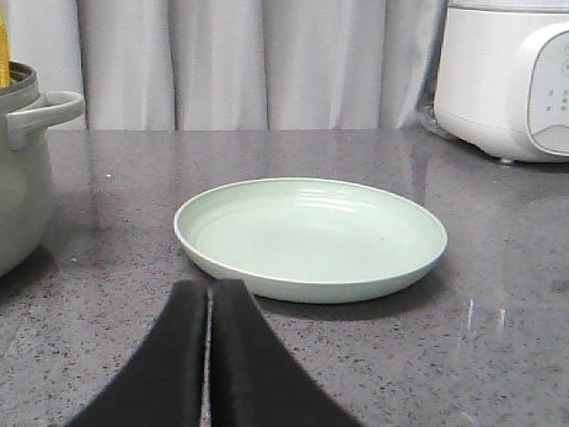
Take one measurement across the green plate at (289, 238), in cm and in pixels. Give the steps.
True span ≈ 18.6 cm
Edge pixels: (175, 232), (444, 248)
Apparent span = √((444 − 175)² + (248 − 232)²) = 269 px
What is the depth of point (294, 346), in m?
0.352
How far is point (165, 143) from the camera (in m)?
0.789
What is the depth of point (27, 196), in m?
0.409
